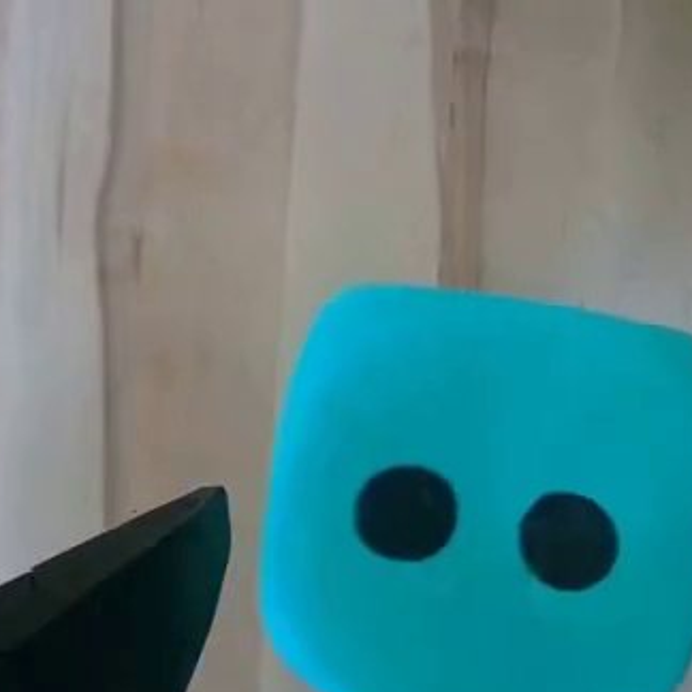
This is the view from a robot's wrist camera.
[INFO] finger-to-teal die gap: 1.5 cm
